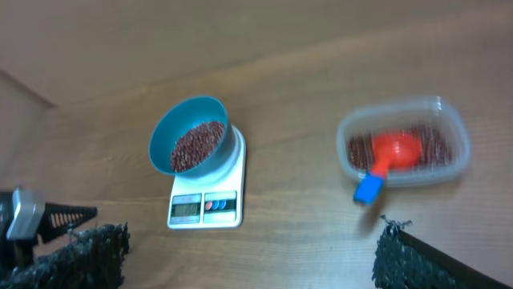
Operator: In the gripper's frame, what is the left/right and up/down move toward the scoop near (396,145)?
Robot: right: 20.5 cm, down: 8.8 cm
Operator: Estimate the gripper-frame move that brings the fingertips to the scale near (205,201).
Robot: left: 9.4 cm, down: 22.9 cm, forward: 32.6 cm
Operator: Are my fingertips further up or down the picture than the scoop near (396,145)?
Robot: down
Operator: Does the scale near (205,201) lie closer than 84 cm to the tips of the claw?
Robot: yes
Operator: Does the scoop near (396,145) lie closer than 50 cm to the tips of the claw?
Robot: yes
